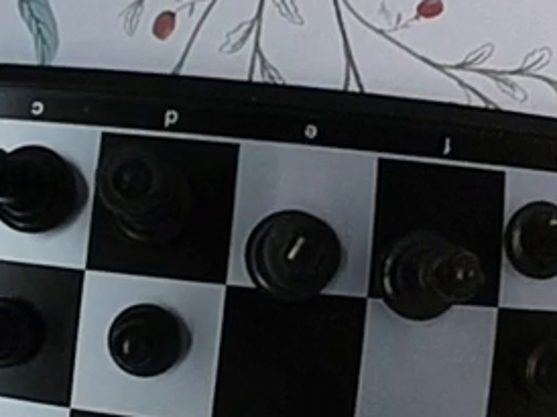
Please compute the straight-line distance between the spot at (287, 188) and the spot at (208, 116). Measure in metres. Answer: 0.024 m
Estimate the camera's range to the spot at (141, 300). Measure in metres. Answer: 0.150 m
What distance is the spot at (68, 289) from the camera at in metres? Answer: 0.148 m
